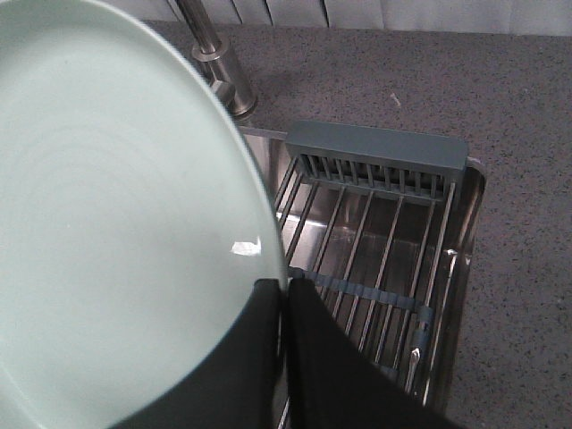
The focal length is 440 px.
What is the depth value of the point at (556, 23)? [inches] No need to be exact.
19

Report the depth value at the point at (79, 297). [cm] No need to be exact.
17

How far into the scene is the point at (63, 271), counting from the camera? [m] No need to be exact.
0.18

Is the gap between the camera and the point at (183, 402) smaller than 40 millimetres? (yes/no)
no

